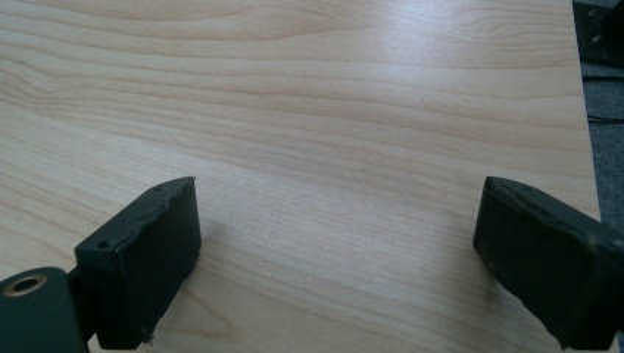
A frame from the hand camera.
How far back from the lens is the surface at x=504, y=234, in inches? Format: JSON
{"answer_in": 3.0}
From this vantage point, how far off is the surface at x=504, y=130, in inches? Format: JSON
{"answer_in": 4.8}
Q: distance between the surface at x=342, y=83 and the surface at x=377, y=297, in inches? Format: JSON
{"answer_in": 3.3}
